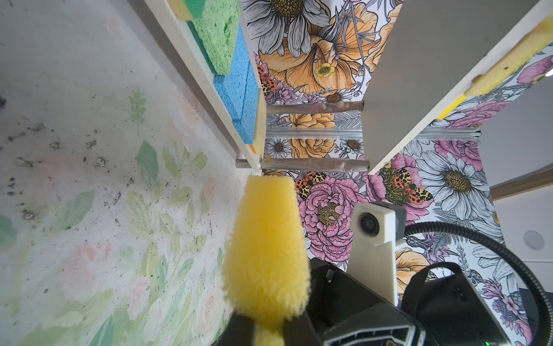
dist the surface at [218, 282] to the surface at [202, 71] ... 409 mm
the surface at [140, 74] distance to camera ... 211 mm
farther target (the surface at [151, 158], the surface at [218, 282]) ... the surface at [218, 282]
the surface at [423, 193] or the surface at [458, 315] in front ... the surface at [458, 315]
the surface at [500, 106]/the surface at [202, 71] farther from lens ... the surface at [500, 106]
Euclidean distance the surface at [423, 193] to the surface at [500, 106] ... 397 mm
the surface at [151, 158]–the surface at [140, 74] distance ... 87 mm
